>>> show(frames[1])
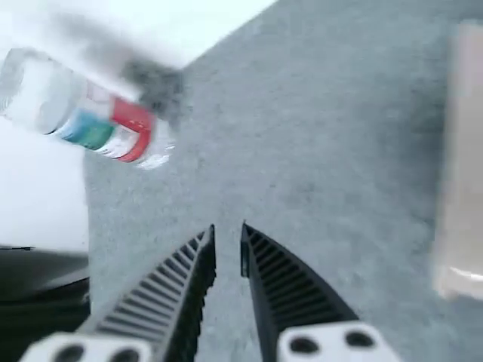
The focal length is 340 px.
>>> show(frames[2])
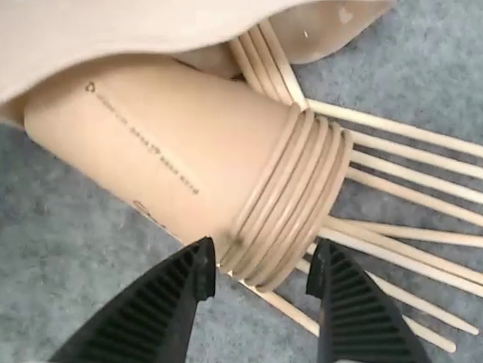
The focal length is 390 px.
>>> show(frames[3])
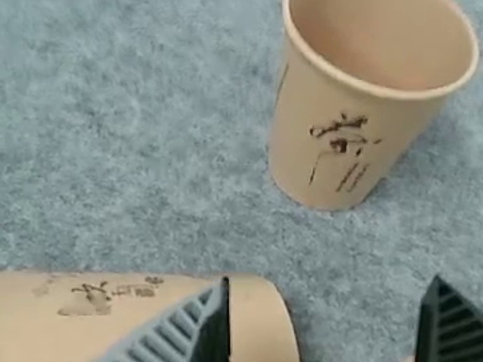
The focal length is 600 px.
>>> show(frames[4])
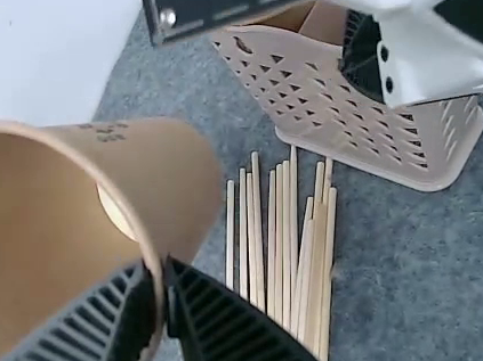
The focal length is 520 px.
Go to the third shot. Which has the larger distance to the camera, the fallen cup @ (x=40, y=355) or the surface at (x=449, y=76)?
surface at (x=449, y=76)

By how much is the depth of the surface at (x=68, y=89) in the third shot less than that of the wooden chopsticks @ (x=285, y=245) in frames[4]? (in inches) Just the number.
2.4

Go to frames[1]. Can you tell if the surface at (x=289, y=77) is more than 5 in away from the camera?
Yes.

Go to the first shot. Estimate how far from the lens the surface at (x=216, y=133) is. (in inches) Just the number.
13.5

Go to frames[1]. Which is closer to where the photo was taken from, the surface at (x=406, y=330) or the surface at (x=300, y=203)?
surface at (x=406, y=330)

